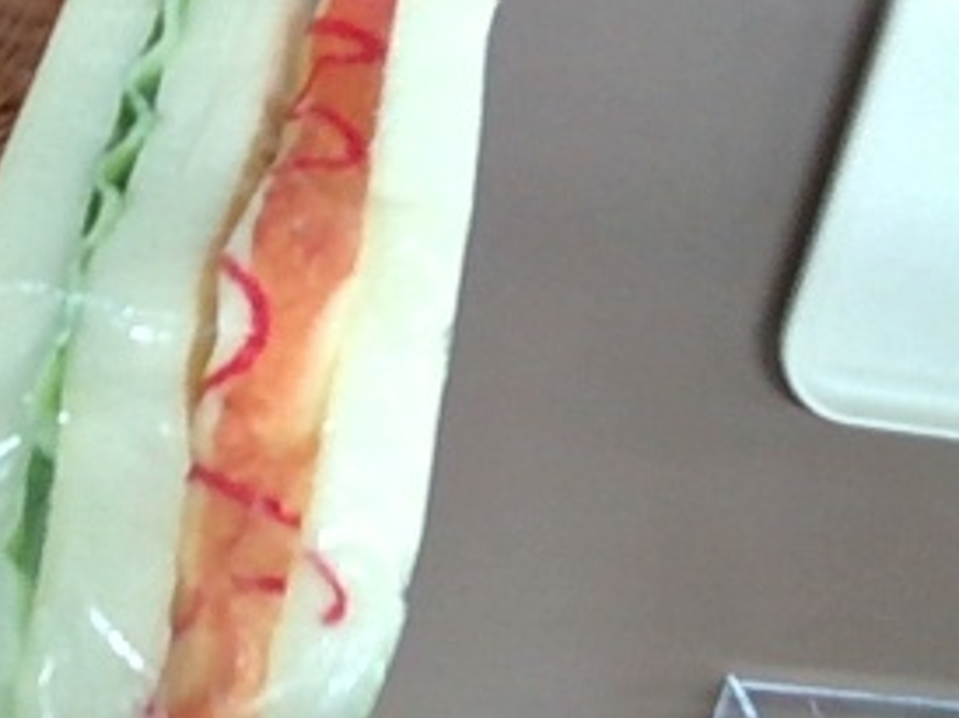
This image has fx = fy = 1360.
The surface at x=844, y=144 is 0.0 centimeters above the table.
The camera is 43.5 centimeters above the table.
